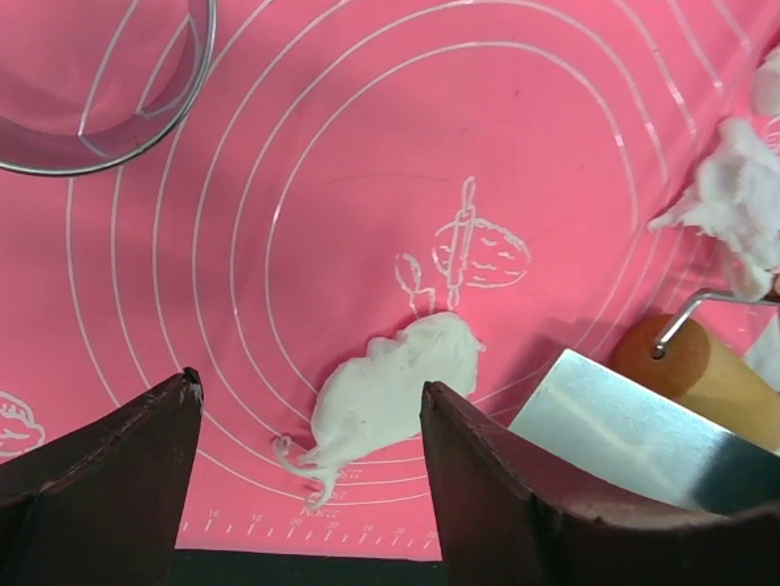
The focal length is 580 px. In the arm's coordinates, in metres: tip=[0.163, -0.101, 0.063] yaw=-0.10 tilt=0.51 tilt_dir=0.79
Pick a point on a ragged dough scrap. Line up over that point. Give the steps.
Ragged dough scrap: at (367, 401)
Spot straight below the gripper: (261, 301)
Error right in the picture ≈ 0.037 m
Error up in the picture ≈ -0.045 m
Picture right, in the arm's axes = (cos(yaw), sin(yaw)) = (cos(-0.10), sin(-0.10)) = (0.995, -0.100)
Picture up, in the arm's axes = (-sin(yaw), cos(yaw)) = (0.100, 0.995)
Move = error right × picture right + error up × picture up = 0.037 × (0.995, -0.100) + (-0.045) × (0.100, 0.995) = (0.032, -0.048) m
New position = tip + move = (0.163, -0.101) + (0.032, -0.048) = (0.195, -0.149) m
Length of the move = √(0.032² + (-0.048)²) = 0.058 m
Lined up already (within 0.02 m)? 0.058 ≥ 0.02, so no
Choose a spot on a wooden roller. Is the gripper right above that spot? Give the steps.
Wooden roller: at (699, 377)
Spot straight below the gripper: (261, 301)
Error right in the picture ≈ 0.167 m
Error up in the picture ≈ -0.041 m
Picture right, in the arm's axes = (cos(yaw), sin(yaw)) = (cos(-0.10), sin(-0.10)) = (0.995, -0.100)
Picture up, in the arm's axes = (-sin(yaw), cos(yaw)) = (0.100, 0.995)
Move = error right × picture right + error up × picture up = 0.167 × (0.995, -0.100) + (-0.041) × (0.100, 0.995) = (0.162, -0.057) m
New position = tip + move = (0.163, -0.101) + (0.162, -0.057) = (0.325, -0.158) m
Length of the move = √(0.162² + (-0.057)²) = 0.172 m
Lined up (within 0.02 m)? 0.172 ≥ 0.02, so no
